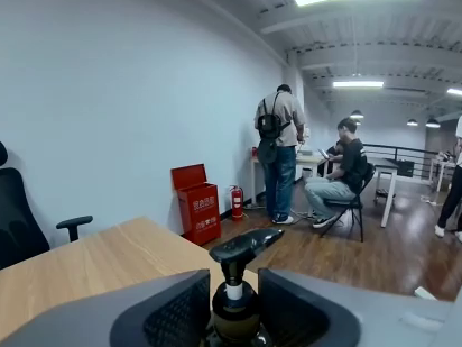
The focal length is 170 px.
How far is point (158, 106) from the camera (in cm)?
107.9
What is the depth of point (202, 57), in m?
1.28
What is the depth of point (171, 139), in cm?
122.5
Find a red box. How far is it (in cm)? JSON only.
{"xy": [197, 195], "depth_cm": 131.5}
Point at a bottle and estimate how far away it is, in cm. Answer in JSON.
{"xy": [239, 328], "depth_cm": 8.9}
